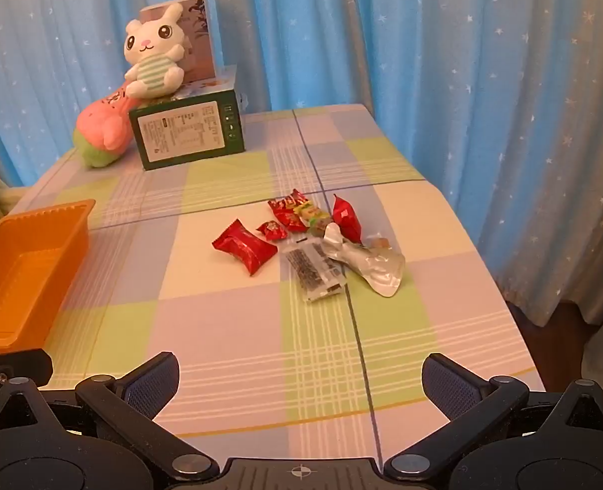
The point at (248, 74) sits 84.6 cm from the camera.
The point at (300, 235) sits 49.1 cm from the camera.
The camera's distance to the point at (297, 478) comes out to 5.2 cm.
